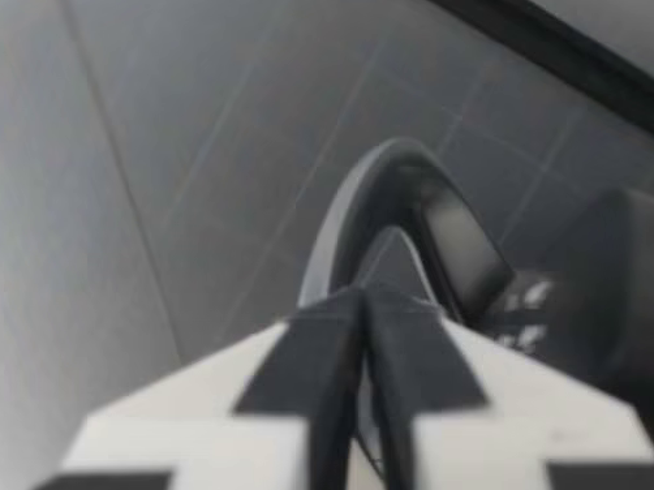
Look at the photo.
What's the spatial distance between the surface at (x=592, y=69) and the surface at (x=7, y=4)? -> The distance is about 270 millimeters.
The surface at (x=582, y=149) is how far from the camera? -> Somewhere near 395 millimeters.
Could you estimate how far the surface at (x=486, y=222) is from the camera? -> I'd say 400 millimeters.
